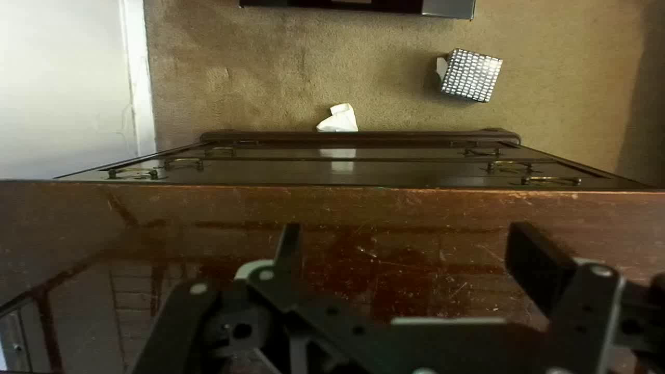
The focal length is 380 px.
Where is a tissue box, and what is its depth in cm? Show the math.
Pixel: (471, 76)
Opposite edges: (436, 67), (496, 82)
Size in the image = sqrt((496 - 436)^2 + (82 - 67)^2) = 62 px
Physical size: about 17.2 cm
Depth = focal length * physical size / size in the image = 380 * 17.2 / 62 = 105.4 cm
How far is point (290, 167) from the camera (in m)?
0.687
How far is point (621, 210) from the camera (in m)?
0.414
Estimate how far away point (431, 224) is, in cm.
43.4
